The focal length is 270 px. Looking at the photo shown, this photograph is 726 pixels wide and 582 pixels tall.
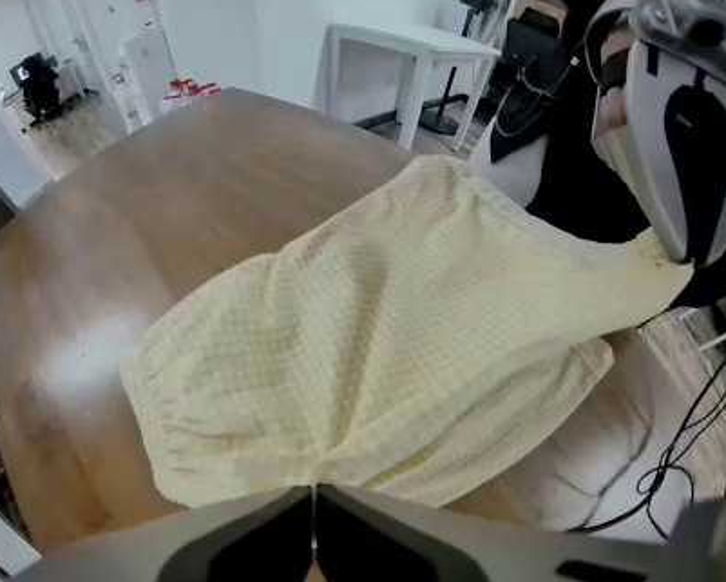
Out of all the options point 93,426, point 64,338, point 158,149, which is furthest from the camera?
point 158,149

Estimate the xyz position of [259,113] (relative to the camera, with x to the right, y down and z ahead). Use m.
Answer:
(-0.164, -0.319, 0.437)

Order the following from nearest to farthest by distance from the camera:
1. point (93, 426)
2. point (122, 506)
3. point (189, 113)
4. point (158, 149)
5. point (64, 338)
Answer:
point (122, 506)
point (93, 426)
point (64, 338)
point (158, 149)
point (189, 113)

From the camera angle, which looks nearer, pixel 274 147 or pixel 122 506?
pixel 122 506

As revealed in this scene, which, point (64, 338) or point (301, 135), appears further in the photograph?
point (301, 135)

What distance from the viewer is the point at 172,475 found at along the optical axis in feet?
0.420

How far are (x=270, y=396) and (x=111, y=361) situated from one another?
0.488ft

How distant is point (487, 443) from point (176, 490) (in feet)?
0.727

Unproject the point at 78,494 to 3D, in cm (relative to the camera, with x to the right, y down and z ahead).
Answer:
(-21.2, 14.3, 9.9)

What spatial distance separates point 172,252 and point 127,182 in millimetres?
198

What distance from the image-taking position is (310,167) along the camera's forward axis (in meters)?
0.342

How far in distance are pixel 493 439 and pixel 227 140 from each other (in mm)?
486

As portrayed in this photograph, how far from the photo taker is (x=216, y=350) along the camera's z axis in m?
0.178

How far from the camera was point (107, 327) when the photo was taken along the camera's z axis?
7.17 inches

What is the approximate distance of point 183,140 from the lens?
373 millimetres

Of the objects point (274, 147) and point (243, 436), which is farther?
point (274, 147)

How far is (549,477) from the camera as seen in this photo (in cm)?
17.8

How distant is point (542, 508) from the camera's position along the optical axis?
16.3 cm

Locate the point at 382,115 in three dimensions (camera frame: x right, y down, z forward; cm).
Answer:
(19.3, -138.9, 210.6)

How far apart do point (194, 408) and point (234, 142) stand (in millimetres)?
381

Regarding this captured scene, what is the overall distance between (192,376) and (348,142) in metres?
0.371

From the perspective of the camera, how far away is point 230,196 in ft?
0.965

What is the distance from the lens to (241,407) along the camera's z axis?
0.161 m
